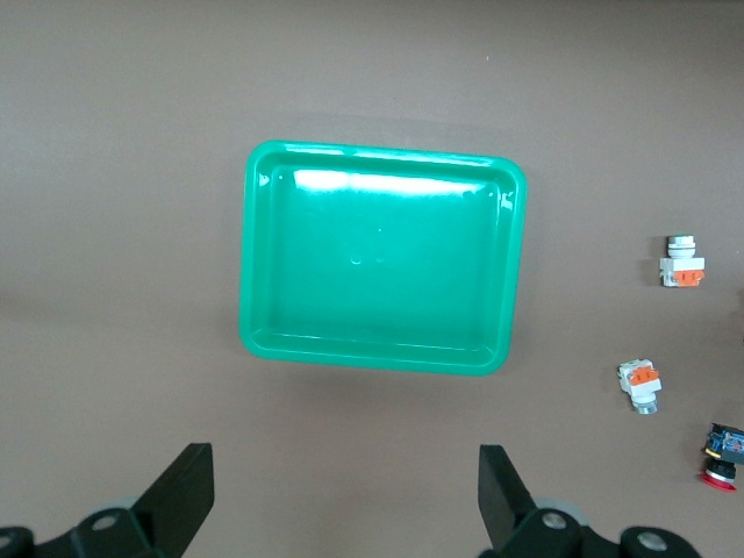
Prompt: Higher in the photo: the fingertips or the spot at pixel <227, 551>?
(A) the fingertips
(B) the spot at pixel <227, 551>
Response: A

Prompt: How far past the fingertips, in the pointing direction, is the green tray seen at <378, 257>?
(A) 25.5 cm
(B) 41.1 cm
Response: B

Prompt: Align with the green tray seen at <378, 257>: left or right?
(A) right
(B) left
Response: A

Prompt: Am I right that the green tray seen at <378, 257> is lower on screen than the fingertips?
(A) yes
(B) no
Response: B

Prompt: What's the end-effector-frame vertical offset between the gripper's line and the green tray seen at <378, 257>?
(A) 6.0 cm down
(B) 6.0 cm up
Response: B

